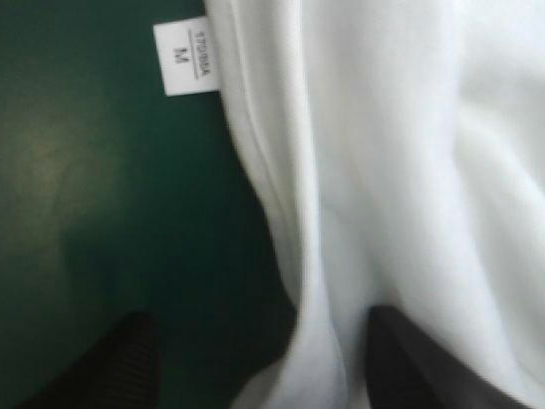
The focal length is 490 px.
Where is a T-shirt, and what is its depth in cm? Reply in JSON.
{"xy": [421, 180], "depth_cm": 10.6}
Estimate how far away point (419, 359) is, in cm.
9.0
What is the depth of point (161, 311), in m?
0.124
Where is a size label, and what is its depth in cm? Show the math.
Pixel: (184, 59)
Edge pixels: (159, 62), (210, 53)
Apparent size = √((210 - 159)² + (62 - 53)²) = 52 px
Real size ≈ 1.1 cm
Depth = focal length × real size / apparent size = 490 × 1.1 / 52 = 10.4 cm
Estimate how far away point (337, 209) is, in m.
0.112
